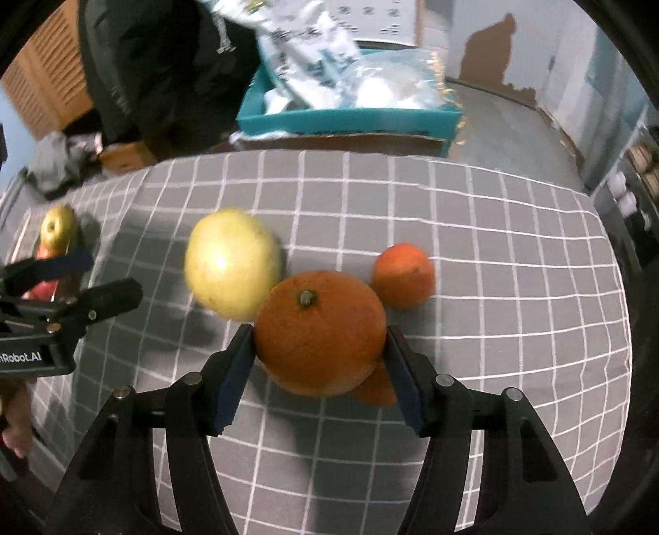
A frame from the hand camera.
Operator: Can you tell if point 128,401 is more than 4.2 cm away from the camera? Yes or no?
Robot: yes
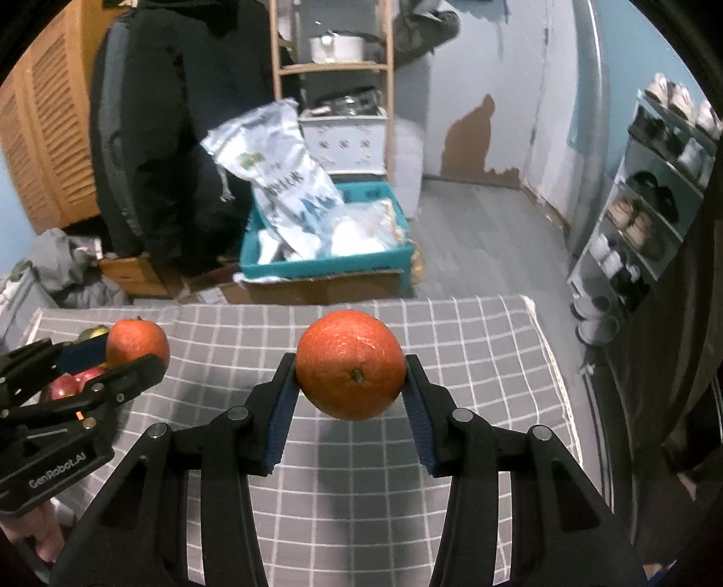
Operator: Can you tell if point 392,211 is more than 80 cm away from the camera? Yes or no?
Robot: no
